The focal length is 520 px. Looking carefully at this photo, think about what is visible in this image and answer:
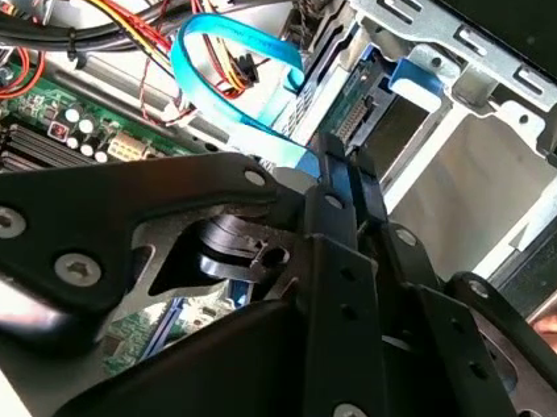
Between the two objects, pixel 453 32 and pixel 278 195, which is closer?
pixel 278 195

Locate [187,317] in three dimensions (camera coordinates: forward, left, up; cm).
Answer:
(39.5, 6.8, -8.2)

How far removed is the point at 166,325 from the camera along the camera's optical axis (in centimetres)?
39.9

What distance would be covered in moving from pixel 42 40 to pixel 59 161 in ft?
0.32

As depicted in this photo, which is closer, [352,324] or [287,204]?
[352,324]

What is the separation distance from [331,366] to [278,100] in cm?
18.4

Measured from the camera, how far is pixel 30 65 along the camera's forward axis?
0.31 m

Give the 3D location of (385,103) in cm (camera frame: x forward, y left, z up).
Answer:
(16.7, -3.5, 3.4)

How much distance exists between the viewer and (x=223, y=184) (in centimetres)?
10.6

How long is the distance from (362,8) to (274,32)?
17.0cm

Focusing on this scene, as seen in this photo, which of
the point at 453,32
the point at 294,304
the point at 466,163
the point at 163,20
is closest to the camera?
the point at 294,304

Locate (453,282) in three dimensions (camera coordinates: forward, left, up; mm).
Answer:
(122, -42, -18)

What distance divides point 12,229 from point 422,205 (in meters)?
0.25

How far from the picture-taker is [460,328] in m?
0.09

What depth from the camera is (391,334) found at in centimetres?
10.2

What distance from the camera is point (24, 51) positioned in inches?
11.14

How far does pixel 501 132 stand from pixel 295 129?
0.11m

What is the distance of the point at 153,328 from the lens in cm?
40.3

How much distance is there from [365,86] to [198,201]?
0.299ft

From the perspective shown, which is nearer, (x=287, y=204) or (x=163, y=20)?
(x=287, y=204)

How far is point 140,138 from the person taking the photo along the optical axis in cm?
32.3

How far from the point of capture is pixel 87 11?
297 millimetres

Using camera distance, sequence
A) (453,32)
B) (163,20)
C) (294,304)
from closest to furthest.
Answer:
(294,304), (453,32), (163,20)
